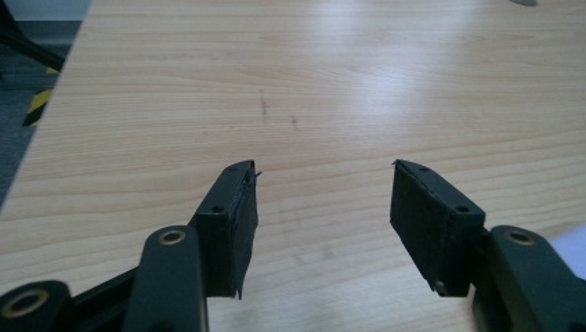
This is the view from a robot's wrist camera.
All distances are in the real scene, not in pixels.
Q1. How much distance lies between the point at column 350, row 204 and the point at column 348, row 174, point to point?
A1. 22 mm.

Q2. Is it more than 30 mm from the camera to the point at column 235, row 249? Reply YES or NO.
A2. YES.

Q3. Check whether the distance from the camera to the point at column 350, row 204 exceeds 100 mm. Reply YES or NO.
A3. YES.

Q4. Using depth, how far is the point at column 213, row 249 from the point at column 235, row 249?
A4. 6 mm.

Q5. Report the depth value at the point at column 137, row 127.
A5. 201 mm.

